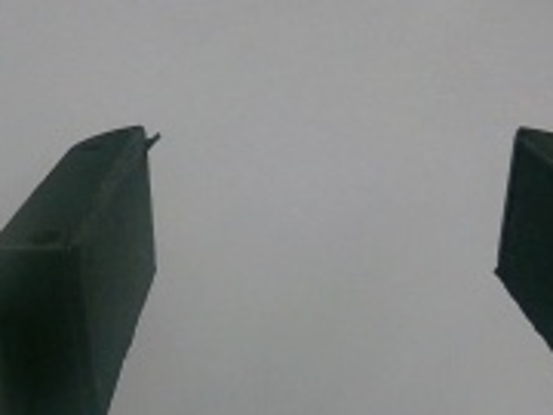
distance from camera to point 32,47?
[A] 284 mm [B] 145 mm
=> A
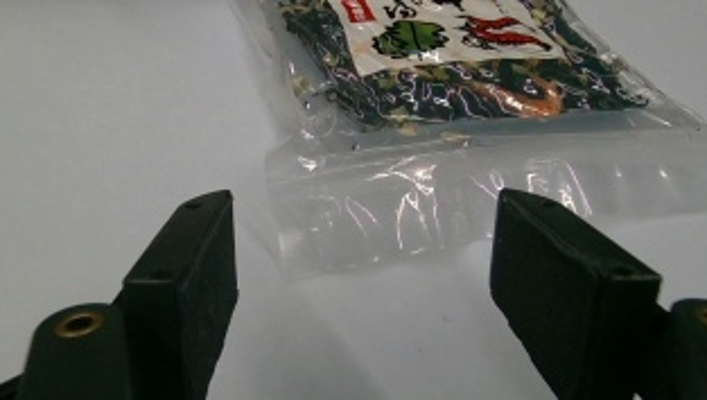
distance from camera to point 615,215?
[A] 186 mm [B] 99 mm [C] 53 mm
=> A
